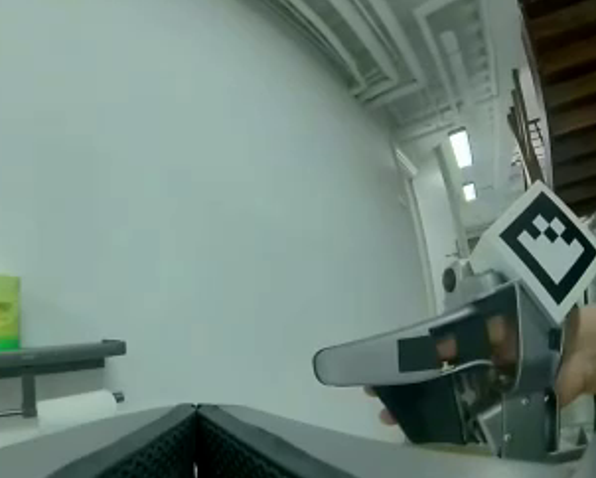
The z-distance from the camera to pixel x=214, y=411 is 9.2 centimeters.
The camera is separated from the dark wall holder at x=18, y=356 by 23.8 centimeters.
Looking through the camera, the white paper roll at x=77, y=399 is about 29.1 centimeters away.
Comparing how far pixel x=26, y=265 and pixel x=152, y=475 are from the camera, the farther is pixel x=26, y=265.
In the depth comparison of pixel x=18, y=44 and pixel x=150, y=91, the closer one is pixel x=18, y=44.
From where the picture was taken, pixel x=370, y=186 is about 194.4 centimeters away.
